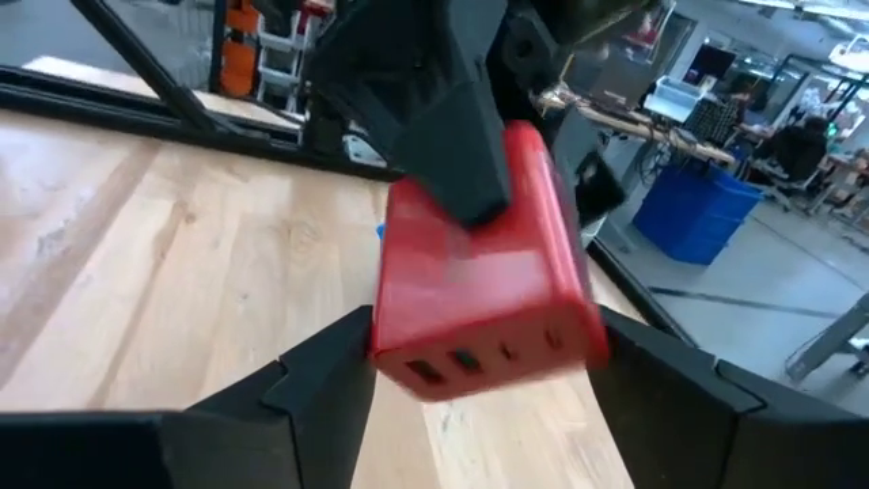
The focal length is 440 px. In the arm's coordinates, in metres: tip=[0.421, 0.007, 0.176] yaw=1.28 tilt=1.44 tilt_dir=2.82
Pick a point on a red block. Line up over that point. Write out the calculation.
Red block: pixel (474, 284)
Spot straight below the gripper: below the picture
Gap right in the picture ≈ -0.008 m
Gap up in the picture ≈ -0.012 m (as if seen from straight overhead; perspective puts the point's pixel above the landing spot)
Picture right, in the arm's axes = (cos(yaw), sin(yaw)) = (cos(1.28), sin(1.28)) = (0.287, 0.958)
Picture up, in the arm's axes = (-sin(yaw), cos(yaw)) = (-0.958, 0.287)
Move = gap right × picture right + gap up × picture up = -0.008 × (0.287, 0.958) + (-0.012) × (-0.958, 0.287) = (0.009, -0.011) m
New position = tip + move = (0.421, 0.007) + (0.009, -0.011) = (0.430, -0.004) m
Length of the move = √(0.009² + (-0.011)²) = 0.014 m
Lined up already (within 0.02 m)? 0.014 < 0.02, so yes
